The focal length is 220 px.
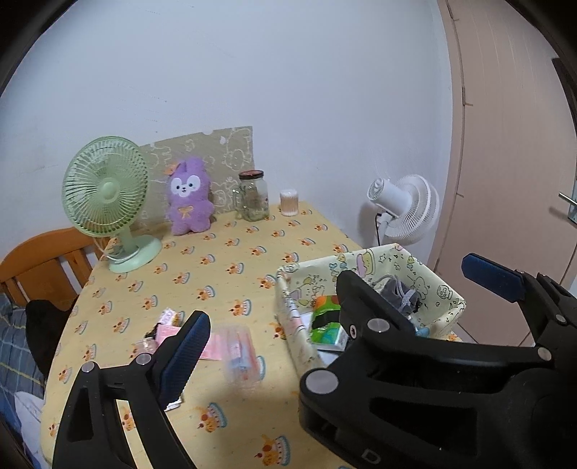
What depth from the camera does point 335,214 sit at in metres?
0.87

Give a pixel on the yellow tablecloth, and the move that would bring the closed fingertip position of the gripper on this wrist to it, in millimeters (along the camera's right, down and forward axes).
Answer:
(224, 267), offset (-138, -3, 316)

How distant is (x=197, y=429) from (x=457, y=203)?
52.93 inches

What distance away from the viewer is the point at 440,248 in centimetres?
112.4

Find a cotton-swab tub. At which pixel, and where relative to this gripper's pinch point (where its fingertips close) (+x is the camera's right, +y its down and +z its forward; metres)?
(289, 202), offset (-0.003, -0.182, 0.516)

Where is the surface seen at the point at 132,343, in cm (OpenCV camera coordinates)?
(-25.4, 14.7, 26.8)

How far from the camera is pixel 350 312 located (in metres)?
0.08

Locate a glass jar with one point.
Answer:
(254, 197)

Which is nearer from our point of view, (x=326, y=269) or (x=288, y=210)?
(x=326, y=269)

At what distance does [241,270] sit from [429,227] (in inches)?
25.04

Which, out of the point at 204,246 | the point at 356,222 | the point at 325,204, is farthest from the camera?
the point at 356,222

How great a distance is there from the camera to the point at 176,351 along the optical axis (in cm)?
7.5

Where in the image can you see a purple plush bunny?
(189, 197)

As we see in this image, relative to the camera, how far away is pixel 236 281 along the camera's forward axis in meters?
0.41

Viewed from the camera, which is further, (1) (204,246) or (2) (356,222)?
(2) (356,222)

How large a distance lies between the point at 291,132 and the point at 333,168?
209 millimetres

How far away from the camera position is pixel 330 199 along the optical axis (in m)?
0.83

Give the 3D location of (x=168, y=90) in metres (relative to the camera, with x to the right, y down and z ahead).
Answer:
(-0.361, -0.479, 0.449)

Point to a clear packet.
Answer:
(242, 352)

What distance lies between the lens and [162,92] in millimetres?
444

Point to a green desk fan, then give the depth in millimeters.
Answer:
[108,195], 316 millimeters

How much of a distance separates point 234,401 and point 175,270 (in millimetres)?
325

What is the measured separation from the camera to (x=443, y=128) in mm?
833
